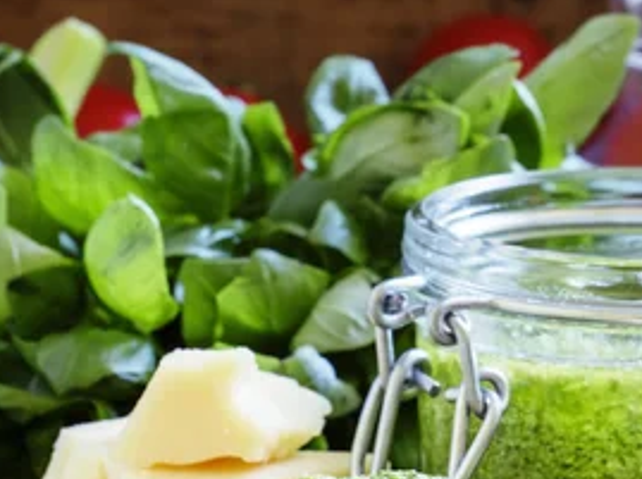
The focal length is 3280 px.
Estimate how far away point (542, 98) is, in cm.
74.7
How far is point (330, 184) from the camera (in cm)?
71.5
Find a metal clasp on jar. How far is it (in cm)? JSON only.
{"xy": [418, 380], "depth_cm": 64.1}
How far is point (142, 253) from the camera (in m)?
0.674
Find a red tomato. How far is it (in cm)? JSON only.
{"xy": [483, 36], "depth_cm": 91.4}
